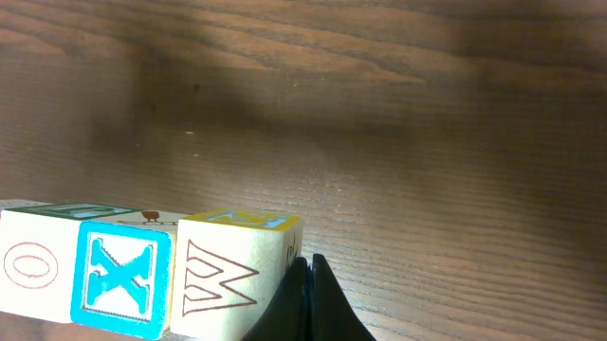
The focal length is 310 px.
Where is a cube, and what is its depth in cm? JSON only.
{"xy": [239, 245], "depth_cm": 8.1}
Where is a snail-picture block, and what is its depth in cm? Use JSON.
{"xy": [39, 227], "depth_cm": 9.5}
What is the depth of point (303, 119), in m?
0.213
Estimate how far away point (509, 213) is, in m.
0.185
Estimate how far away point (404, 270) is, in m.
0.192
